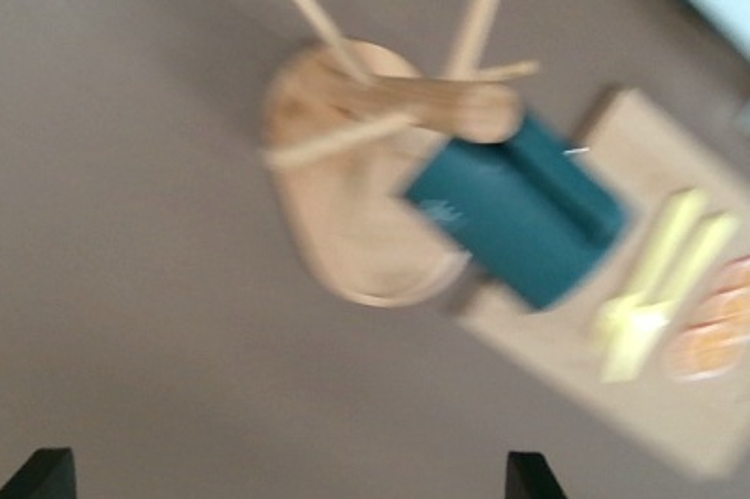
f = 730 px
width of the cup @ (509, 211) in scene: 60 mm
true length of the cup @ (509, 211): 84 mm
the rack @ (358, 258) z distance from camera: 592 mm
depth to the cup @ (509, 211): 309 mm
